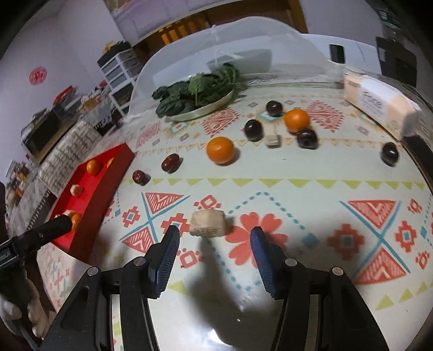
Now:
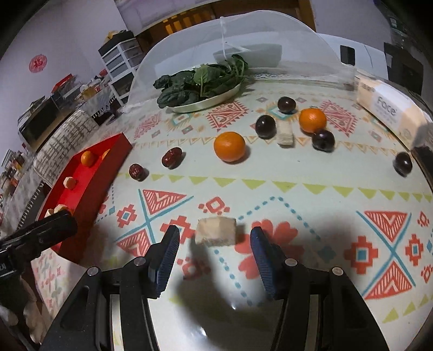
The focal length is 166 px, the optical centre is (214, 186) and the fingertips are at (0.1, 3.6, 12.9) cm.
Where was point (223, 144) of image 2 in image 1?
[215, 148]
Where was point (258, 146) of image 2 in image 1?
[247, 148]
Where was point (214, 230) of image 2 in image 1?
[204, 221]
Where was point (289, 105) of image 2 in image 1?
[276, 108]
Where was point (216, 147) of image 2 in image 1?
[208, 152]
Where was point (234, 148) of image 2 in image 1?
[224, 152]
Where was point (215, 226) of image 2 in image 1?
[205, 217]
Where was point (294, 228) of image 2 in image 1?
[278, 219]
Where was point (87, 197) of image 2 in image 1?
[93, 202]
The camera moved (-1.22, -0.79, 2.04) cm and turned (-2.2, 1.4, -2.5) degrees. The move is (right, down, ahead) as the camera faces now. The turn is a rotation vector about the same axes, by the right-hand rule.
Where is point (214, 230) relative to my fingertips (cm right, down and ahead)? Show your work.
Same point in image 1: (204, 221)
Lens distortion: small
With the camera's turn undone = (204, 221) rotated by (2.2, -1.4, 2.5) degrees = (199, 214)
Disparity in y = 214 - 230 = -16 px
Pixels from centre = 214 - 186 = 28 px
Depth = (focal length × move down - pixels from centre × move ahead) / disparity = (166 × (-0.79) - 28 × 2.04) / (-16) = (-131.14 - 57.12) / (-16) = -188.26 / (-16) = 11.8 cm
Right of the camera = (x - centre x) × depth / focal length = (214 - 214) × 11.8 / 166 = 0.0 cm
Down from the camera = (y - centre y) × depth / focal length = (230 - 186) × 11.8 / 166 = 3.1 cm
Offset = (right, down, depth) - fingertips = (0.0, 3.1, 11.8) - (0.1, 3.6, 12.9) = (-0.1, -0.5, -1.1) cm
Would closing now pinch that exact spot? yes
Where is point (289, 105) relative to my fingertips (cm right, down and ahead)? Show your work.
Same point in image 1: (276, 108)
Lens distortion: too large to triangulate
Depth by eye ≈ 20.2 cm
Right of the camera ≈ 10.9 cm
Down from the camera ≈ -11.8 cm
Offset = (right, down, depth) - fingertips = (10.9, -11.8, 20.2) - (0.1, 3.6, 12.9) = (10.8, -15.4, 7.3) cm
Would closing now pinch that exact spot? no
